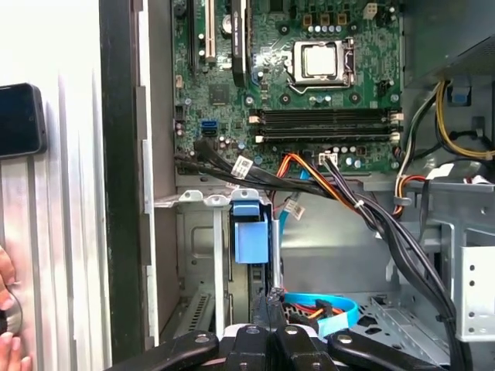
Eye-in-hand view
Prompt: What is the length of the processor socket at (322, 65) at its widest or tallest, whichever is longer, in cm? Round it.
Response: 7 cm

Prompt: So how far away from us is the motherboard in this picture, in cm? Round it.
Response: 33 cm

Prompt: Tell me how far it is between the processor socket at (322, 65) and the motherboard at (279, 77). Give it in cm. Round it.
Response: 5 cm

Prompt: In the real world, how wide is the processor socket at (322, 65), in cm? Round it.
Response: 5 cm

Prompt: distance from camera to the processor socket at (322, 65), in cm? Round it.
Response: 32 cm

